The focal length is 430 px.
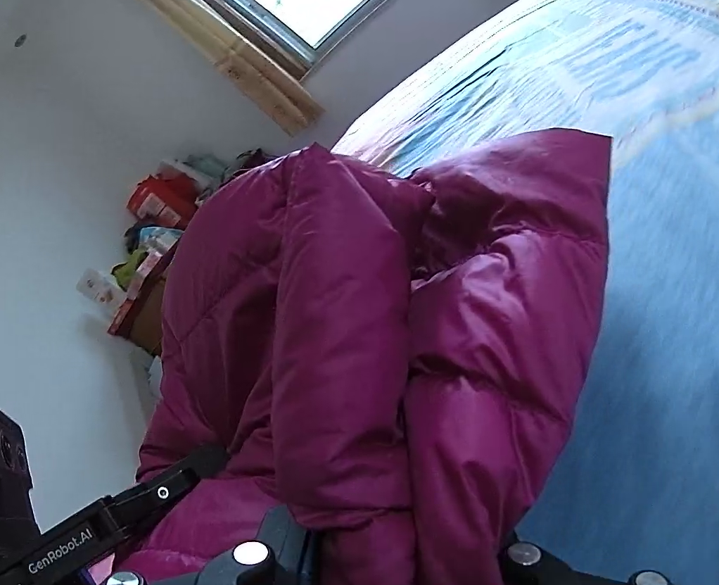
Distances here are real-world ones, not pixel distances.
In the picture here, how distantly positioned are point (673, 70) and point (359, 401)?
0.920ft

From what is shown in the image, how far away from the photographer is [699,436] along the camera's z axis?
0.09 m

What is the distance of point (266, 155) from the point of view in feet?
7.66

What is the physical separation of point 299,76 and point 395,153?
181.8cm

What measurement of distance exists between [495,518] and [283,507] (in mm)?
47

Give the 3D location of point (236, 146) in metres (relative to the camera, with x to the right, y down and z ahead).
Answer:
(-0.702, -0.855, 2.331)

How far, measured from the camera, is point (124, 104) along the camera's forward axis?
2248mm

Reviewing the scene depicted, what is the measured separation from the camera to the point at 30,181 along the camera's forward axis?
1.77m

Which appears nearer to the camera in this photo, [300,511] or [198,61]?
[300,511]

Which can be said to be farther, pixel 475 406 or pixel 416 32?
pixel 416 32

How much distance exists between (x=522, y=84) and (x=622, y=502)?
38.9 centimetres

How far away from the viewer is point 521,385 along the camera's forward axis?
0.08m

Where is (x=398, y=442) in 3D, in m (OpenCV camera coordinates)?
(0.008, 0.029, 0.082)

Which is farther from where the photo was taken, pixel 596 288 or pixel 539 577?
pixel 596 288

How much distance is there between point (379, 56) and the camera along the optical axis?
1881 mm

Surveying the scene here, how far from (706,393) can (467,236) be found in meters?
0.08

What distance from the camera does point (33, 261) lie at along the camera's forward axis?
5.418 ft

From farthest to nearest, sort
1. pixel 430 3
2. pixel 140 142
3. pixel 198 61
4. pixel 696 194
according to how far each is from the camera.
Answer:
pixel 140 142 > pixel 198 61 > pixel 430 3 > pixel 696 194

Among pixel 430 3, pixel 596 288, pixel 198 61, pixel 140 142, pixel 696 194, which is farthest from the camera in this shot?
pixel 140 142

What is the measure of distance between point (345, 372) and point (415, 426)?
0.02 m

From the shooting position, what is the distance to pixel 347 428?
7.8cm

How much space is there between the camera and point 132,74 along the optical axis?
2.11 m

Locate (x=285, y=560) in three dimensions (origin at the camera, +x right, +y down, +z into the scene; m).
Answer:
(-0.015, 0.051, 0.072)
